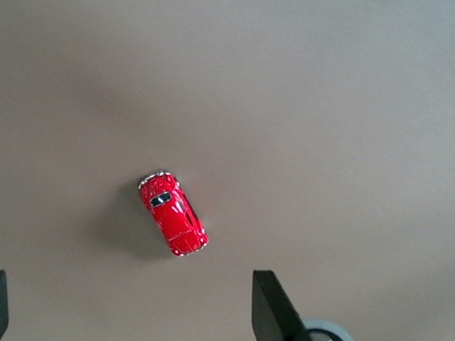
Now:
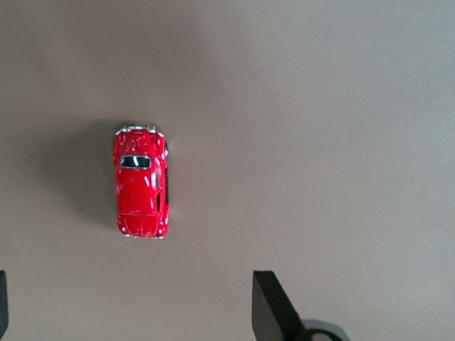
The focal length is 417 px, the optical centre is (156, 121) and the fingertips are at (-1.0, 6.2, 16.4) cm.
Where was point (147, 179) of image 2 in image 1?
[174, 207]
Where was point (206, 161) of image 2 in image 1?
[207, 176]
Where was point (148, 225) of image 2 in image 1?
[192, 240]
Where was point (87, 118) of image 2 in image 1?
[114, 187]
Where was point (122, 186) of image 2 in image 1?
[160, 221]
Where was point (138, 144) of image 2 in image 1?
[156, 186]
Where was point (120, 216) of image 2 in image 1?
[169, 243]
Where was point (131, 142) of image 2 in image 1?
[151, 188]
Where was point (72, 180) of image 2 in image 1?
[125, 236]
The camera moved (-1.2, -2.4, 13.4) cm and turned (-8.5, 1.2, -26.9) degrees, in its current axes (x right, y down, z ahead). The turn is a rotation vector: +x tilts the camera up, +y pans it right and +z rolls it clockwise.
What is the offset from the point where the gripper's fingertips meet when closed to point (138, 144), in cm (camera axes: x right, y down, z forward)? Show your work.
In image 1: (156, 186)
Lens distortion: small
Without the rotation = (156, 186) rotated by (8.5, -1.2, 26.9) degrees = (133, 117)
Parallax in y = 117 - 144 = -27 px
Pixels from centre = 117 - 121 = -4 px
Depth = (focal length × move down - pixels from centre × move ahead) / parallax = (417 × (-2.4) - (-4) × 13.4) / (-27) = (-1000.8 - (-53.6)) / (-27) = -947.2 / (-27) = 35.1 cm
Right of the camera = (x - centre x) × depth / focal length = (138 - 156) × 35.1 / 417 = -1.5 cm
Down from the camera = (y - centre y) × depth / focal length = (144 - 121) × 35.1 / 417 = 1.9 cm
Offset = (right, down, depth) - fingertips = (-1.5, 1.9, 35.1) - (-1.0, 6.2, 16.4) = (-0.5, -4.3, 18.7) cm
Between the fingers? no
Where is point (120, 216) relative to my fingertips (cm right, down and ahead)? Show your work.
In image 1: (169, 243)
Lens distortion: small
Without the rotation = (169, 243) rotated by (8.5, -1.2, 26.9) degrees = (119, 171)
Parallax in y = 171 - 216 = -45 px
Pixels from centre = 171 - 121 = 50 px
Depth = (focal length × move down - pixels from centre × move ahead) / parallax = (417 × (-2.4) - 50 × 13.4) / (-45) = (-1000.8 - 670) / (-45) = -1670.8 / (-45) = 37.1 cm
Right of the camera = (x - centre x) × depth / focal length = (120 - 156) × 37.1 / 417 = -3.2 cm
Down from the camera = (y - centre y) × depth / focal length = (216 - 121) × 37.1 / 417 = 8.5 cm
Offset = (right, down, depth) - fingertips = (-3.2, 8.5, 37.1) - (-1.0, 6.2, 16.4) = (-2.2, 2.3, 20.7) cm
Between the fingers? no
